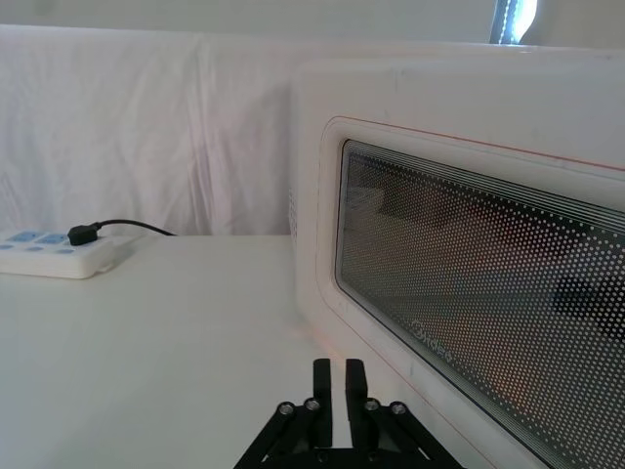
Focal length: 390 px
**The power strip is how far from the camera?**
around 18.8 inches

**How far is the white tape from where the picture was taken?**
I can't find the white tape in this picture.

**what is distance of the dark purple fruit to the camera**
No dark purple fruit in view, so I can't say.

